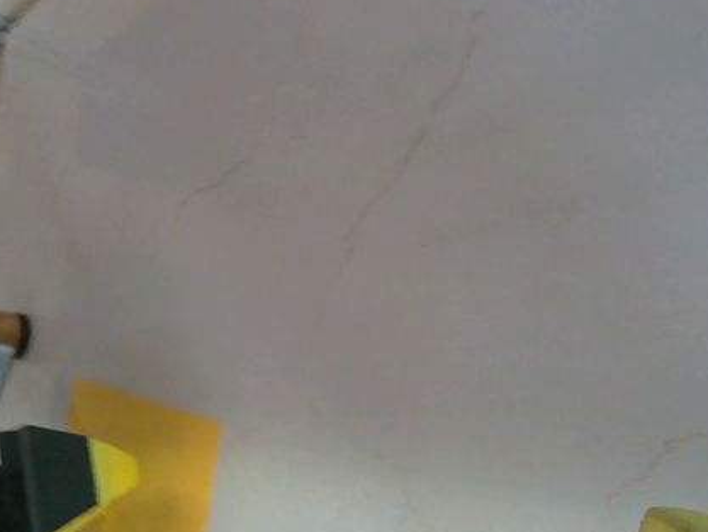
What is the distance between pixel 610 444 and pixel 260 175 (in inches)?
9.46

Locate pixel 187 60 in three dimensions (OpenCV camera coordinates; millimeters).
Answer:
(-118, -145, 470)

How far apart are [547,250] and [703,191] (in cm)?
5.6

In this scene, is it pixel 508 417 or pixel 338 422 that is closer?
pixel 508 417

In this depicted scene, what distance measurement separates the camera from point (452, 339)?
28.3 cm

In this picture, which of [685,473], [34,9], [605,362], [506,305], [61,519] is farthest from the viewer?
[34,9]

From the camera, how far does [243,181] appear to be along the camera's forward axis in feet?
1.314

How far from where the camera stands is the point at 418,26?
32.9 cm

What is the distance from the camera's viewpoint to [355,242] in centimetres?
33.0

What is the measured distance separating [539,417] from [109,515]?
0.320 metres

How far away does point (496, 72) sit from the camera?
0.294 m

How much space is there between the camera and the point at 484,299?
10.87 inches

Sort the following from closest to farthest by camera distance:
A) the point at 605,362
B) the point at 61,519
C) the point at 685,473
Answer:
the point at 685,473 < the point at 605,362 < the point at 61,519

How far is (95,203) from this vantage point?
53.0 centimetres

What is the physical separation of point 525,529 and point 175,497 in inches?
8.92

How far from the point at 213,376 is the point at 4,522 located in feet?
0.437

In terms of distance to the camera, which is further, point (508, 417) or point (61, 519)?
point (61, 519)

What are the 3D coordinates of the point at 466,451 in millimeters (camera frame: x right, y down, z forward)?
(45, 74, 268)

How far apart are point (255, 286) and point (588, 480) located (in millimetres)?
206

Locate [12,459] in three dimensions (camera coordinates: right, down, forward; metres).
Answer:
(-0.171, 0.097, 0.315)

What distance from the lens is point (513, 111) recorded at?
284 millimetres

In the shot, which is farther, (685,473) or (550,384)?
(550,384)

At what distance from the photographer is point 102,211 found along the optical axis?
52.1 centimetres
